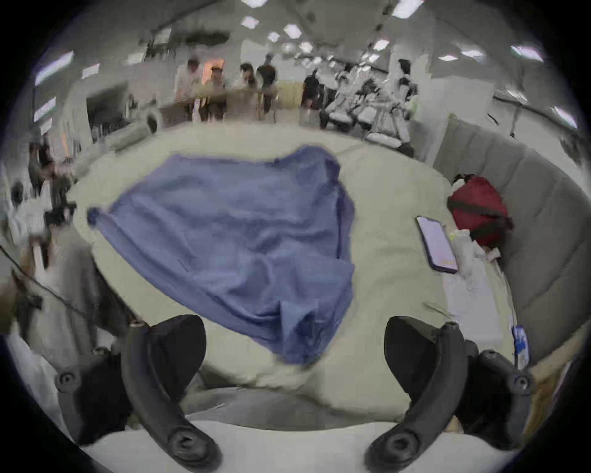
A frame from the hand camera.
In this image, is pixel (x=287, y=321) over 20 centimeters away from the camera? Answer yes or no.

No

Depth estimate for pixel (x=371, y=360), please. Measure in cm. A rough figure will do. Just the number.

16

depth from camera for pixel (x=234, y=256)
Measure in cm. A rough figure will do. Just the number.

25

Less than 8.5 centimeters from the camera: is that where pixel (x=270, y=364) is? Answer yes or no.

No

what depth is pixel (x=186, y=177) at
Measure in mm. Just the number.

413

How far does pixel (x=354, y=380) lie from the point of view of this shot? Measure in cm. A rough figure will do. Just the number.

14

